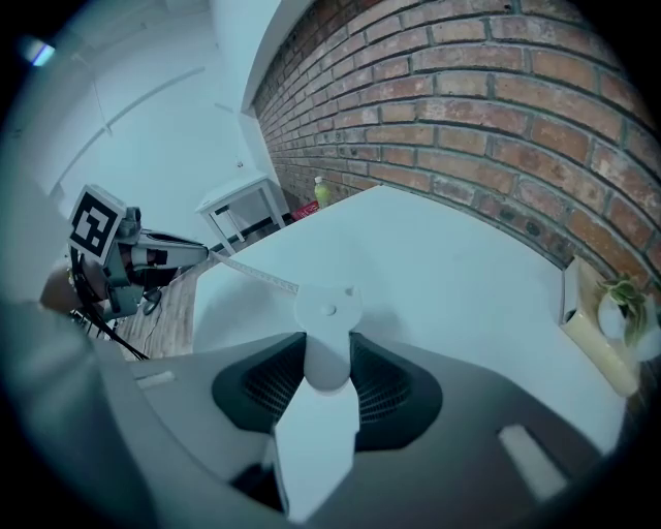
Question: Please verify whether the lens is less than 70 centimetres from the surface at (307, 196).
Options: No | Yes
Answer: No

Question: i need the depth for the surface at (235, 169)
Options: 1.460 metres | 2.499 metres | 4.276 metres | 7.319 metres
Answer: 1.460 metres

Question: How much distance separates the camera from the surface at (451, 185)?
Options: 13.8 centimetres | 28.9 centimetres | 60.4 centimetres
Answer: 28.9 centimetres

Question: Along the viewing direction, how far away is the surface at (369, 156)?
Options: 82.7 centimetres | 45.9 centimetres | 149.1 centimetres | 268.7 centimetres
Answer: 45.9 centimetres

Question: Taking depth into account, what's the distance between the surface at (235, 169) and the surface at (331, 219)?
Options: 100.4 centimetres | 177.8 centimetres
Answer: 177.8 centimetres

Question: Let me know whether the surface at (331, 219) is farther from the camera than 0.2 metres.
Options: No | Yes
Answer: Yes

